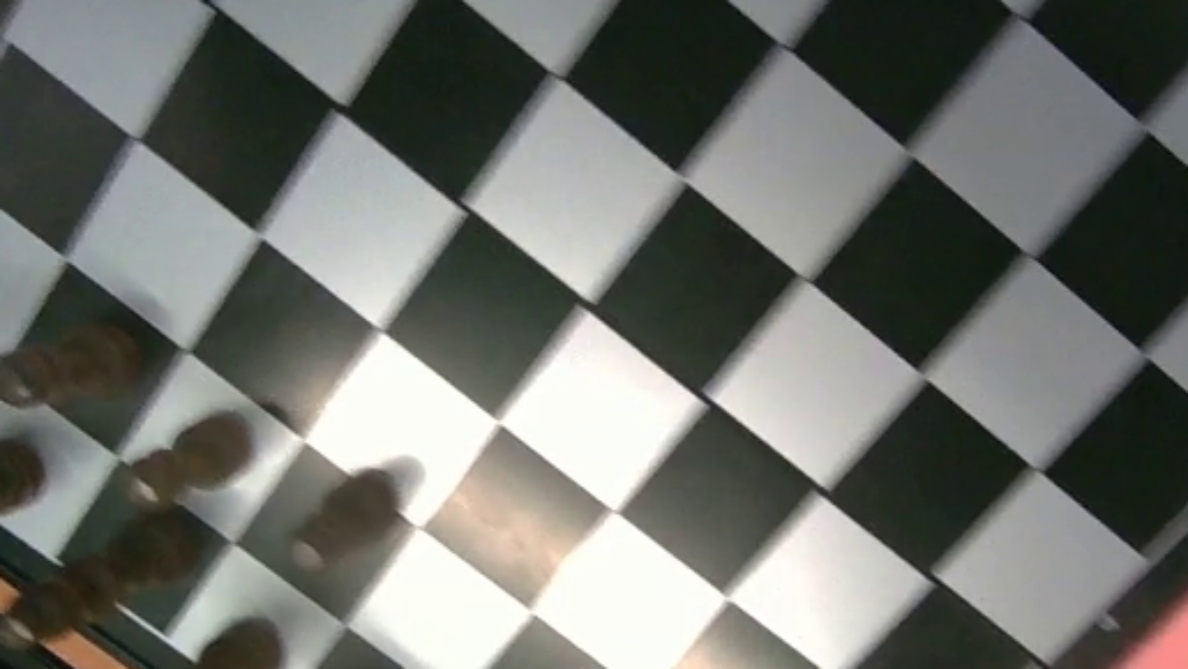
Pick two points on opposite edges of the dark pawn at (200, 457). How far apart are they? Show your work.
True span ≈ 2.8 cm
Edges: (131, 493), (250, 433)
Apparent span = √((250 - 131)² + (493 - 433)²) = 133 px
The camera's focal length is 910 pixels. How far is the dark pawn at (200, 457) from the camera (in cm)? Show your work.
Distance from the camera = focal length · true span / apparent span = 910 · 2.8 / 133 = 19.2 cm
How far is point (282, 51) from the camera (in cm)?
18.0
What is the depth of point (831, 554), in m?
0.197
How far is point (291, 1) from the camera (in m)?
0.178
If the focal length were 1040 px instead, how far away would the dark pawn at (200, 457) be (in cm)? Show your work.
Distance from the camera = focal length · true span / apparent span = 1040 · 2.8 / 133 = 21.9 cm
